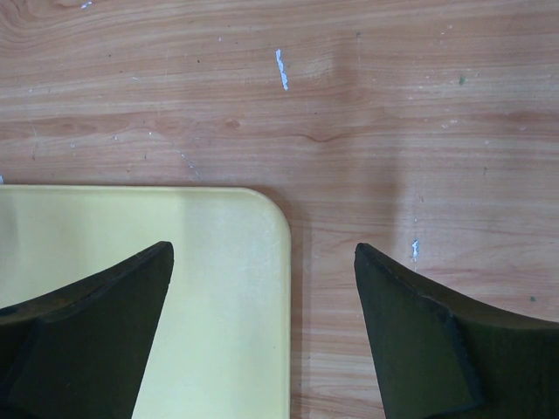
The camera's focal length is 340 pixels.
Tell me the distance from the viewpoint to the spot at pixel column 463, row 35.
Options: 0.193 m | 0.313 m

0.193 m

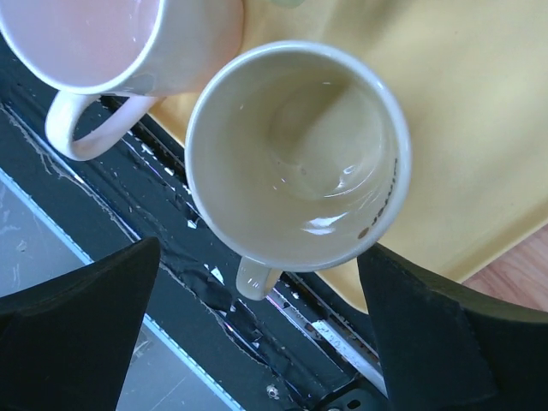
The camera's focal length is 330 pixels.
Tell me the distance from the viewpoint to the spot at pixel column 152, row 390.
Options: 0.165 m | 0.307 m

0.307 m

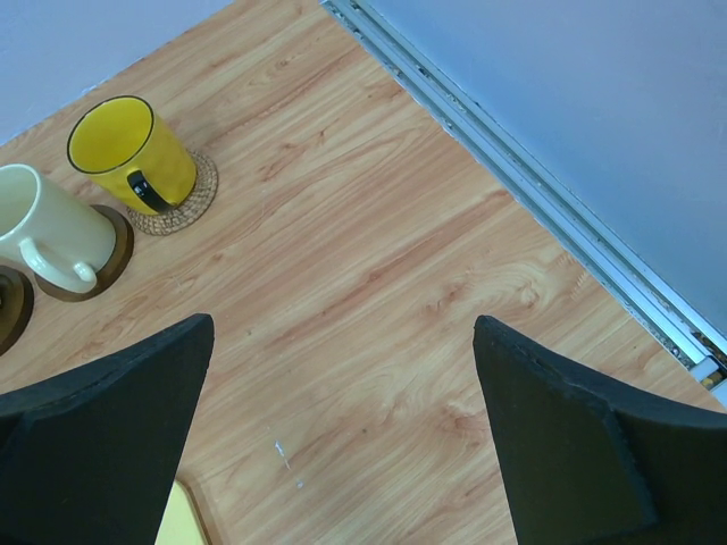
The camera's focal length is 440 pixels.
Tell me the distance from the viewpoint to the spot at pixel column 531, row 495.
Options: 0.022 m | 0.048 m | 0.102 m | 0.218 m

0.102 m

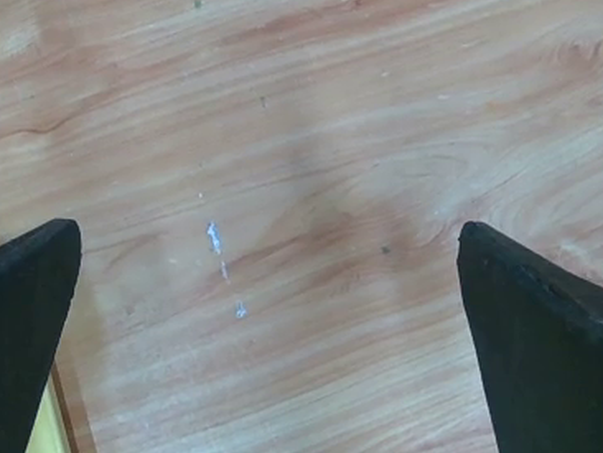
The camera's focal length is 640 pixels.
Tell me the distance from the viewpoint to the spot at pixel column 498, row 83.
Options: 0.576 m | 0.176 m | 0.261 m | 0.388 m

0.261 m

